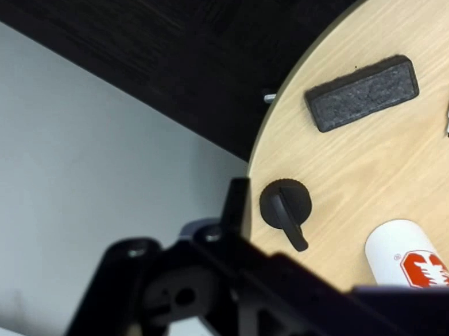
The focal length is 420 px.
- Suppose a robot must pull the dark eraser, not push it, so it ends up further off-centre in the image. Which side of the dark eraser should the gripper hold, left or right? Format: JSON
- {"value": "right"}
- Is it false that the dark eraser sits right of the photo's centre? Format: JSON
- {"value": "no"}
